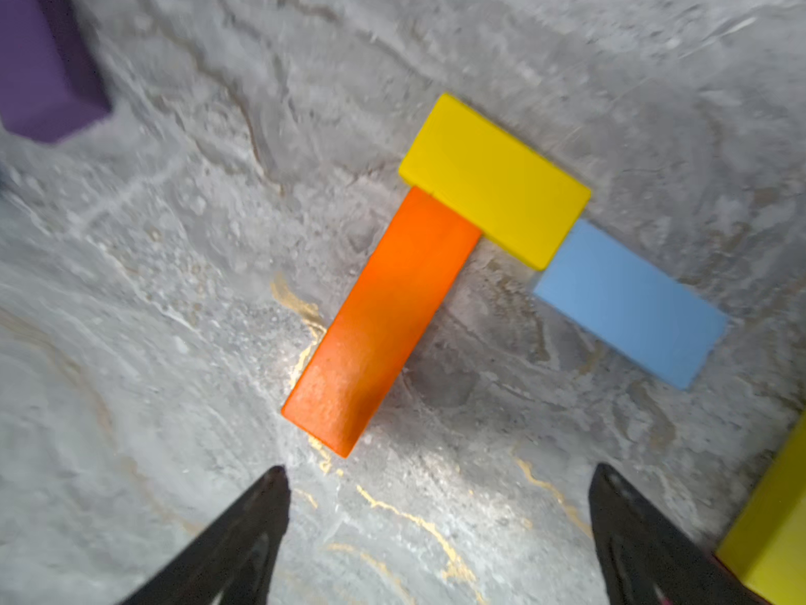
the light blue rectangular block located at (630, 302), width 3 cm.
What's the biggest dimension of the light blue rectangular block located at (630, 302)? 6 cm.
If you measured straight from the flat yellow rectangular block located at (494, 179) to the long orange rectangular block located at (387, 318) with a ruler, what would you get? 6 cm.
